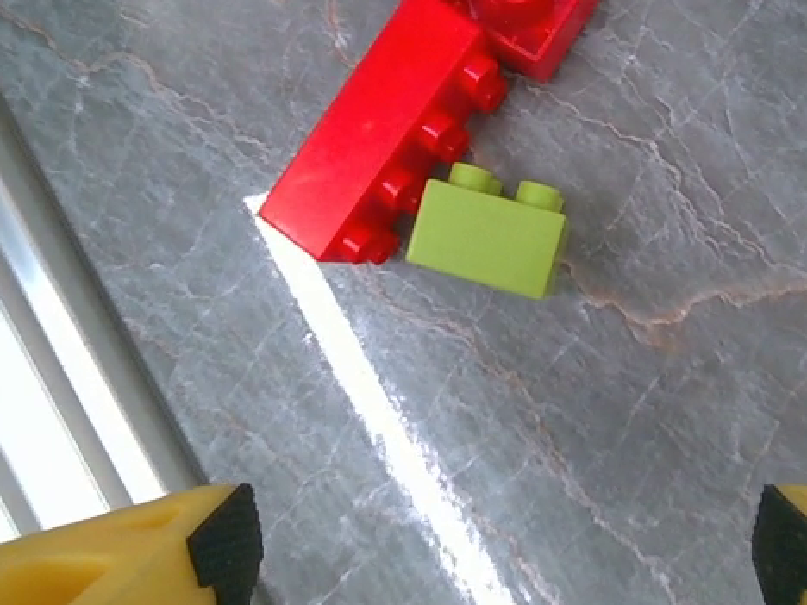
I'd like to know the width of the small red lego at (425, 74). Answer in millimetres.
Close to 27 millimetres.
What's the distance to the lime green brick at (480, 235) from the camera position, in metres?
About 0.15 metres from the camera.
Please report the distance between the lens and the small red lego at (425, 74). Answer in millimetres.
Somewhere near 149 millimetres.
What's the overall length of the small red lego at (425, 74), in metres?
Roughly 0.06 metres.
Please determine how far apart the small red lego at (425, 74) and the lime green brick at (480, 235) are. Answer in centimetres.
Straight line: 4 centimetres.
